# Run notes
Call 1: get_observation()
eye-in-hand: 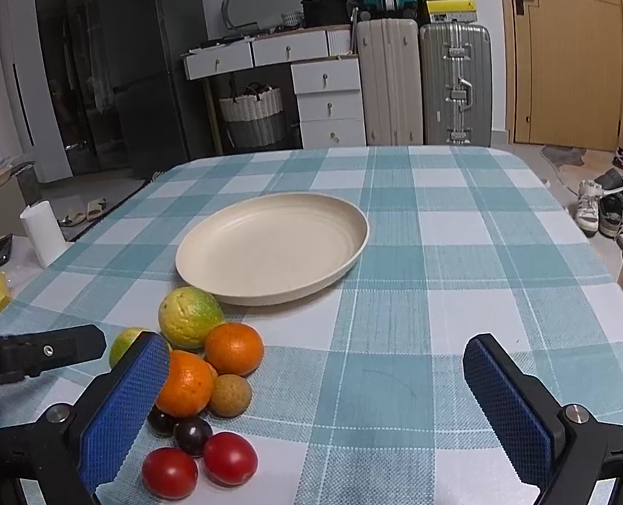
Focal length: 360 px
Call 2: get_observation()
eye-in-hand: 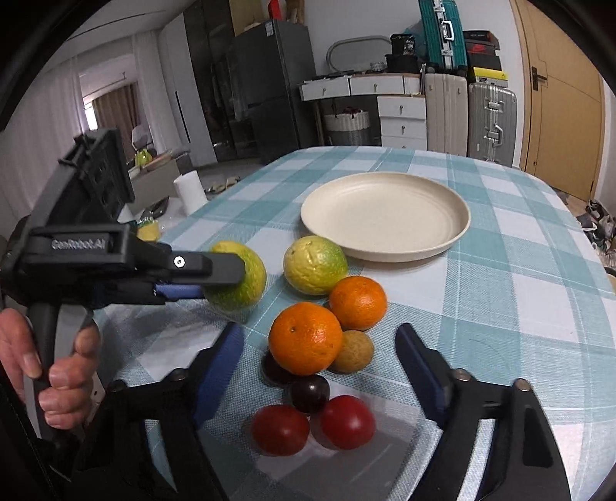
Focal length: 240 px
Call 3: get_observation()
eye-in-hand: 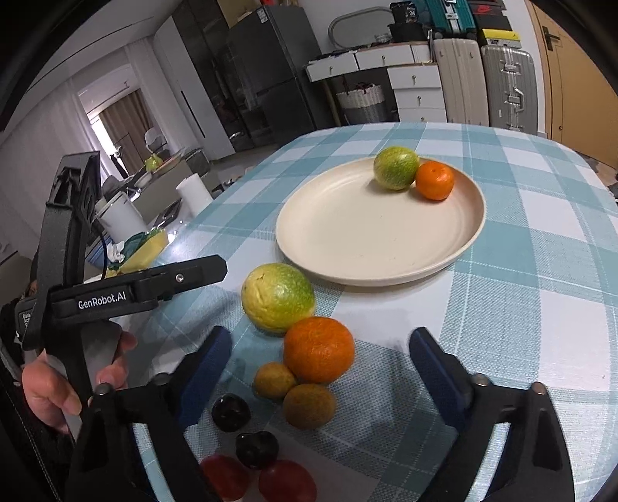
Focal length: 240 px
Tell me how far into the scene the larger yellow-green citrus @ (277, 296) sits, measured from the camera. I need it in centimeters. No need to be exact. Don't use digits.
fourteen centimetres
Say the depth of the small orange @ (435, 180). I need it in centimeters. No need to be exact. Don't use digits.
twenty centimetres
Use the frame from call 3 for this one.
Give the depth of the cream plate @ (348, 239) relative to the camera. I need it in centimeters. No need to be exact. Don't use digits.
twenty-one centimetres
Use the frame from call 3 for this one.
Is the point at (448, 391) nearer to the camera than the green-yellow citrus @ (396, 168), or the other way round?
the point at (448, 391)
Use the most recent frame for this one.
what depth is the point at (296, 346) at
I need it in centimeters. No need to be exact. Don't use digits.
twelve centimetres
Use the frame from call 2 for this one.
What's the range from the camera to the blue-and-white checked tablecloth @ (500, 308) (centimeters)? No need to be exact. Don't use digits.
fifteen centimetres
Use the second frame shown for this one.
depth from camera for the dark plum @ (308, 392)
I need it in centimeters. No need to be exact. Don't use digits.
twelve centimetres
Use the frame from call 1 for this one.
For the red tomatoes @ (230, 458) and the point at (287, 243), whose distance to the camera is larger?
the point at (287, 243)
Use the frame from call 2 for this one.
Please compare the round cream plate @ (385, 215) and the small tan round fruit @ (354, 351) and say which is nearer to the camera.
the small tan round fruit
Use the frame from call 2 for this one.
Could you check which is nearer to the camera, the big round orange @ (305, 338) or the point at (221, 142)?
the big round orange @ (305, 338)
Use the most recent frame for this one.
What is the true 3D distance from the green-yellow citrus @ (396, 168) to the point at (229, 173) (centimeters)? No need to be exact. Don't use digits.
two hundred forty centimetres
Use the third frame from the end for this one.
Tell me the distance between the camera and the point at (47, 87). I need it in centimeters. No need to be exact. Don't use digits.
two hundred four centimetres
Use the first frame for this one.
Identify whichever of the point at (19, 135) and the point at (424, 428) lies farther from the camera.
the point at (19, 135)
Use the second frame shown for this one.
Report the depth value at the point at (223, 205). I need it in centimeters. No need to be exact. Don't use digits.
thirty-nine centimetres
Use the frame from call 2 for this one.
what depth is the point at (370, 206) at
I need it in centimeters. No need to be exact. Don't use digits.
thirty centimetres
